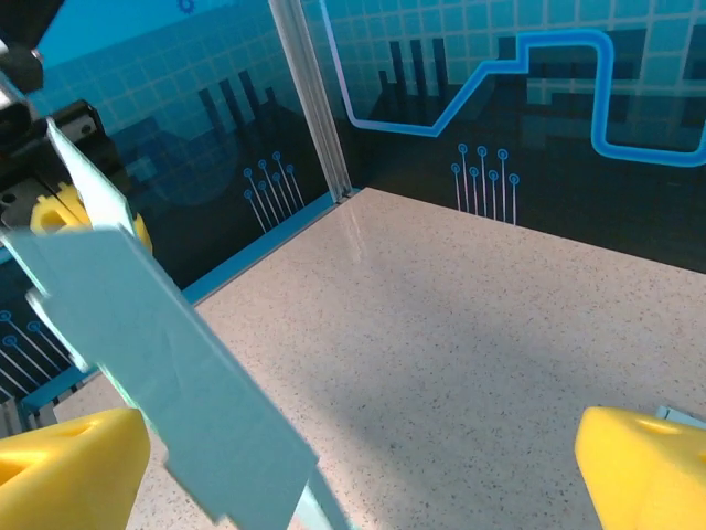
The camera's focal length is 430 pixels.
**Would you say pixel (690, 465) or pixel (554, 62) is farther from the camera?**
Pixel (554, 62).

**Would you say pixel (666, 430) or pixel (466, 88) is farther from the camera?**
Pixel (466, 88).

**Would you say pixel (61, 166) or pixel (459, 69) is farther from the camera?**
Pixel (459, 69).

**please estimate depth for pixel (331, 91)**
0.875 meters.

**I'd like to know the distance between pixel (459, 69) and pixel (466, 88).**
0.030 meters.

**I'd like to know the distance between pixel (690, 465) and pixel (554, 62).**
0.588 meters.

